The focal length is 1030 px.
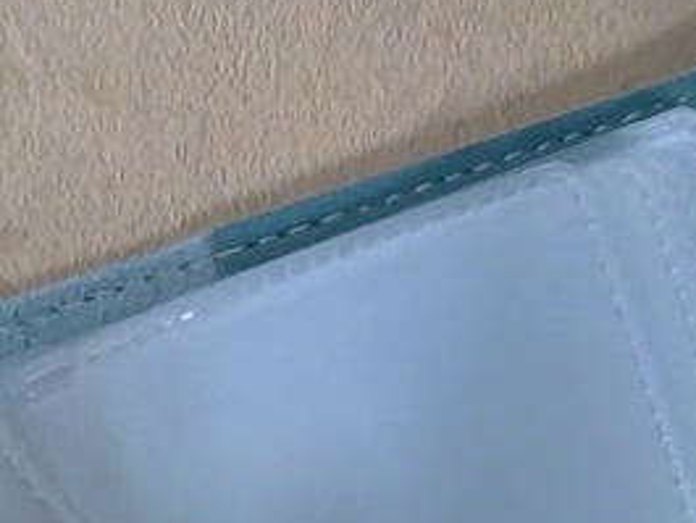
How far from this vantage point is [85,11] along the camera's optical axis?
9.3 centimetres

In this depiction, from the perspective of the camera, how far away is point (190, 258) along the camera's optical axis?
0.302 ft

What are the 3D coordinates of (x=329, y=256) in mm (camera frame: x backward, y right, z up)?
(-92, -2, 0)

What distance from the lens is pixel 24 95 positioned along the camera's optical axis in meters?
0.091

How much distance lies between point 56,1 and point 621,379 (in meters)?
0.061

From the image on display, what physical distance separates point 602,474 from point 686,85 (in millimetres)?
38

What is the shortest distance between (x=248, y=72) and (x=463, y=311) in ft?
0.095

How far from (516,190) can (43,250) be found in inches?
1.68

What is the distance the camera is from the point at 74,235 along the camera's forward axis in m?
0.091

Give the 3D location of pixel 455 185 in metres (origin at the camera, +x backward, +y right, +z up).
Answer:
(-0.096, 0.010, 0.007)

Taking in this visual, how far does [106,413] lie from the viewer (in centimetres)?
8.7

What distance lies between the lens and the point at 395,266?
0.303 feet

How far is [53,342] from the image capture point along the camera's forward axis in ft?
0.287

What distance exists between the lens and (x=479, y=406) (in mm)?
93
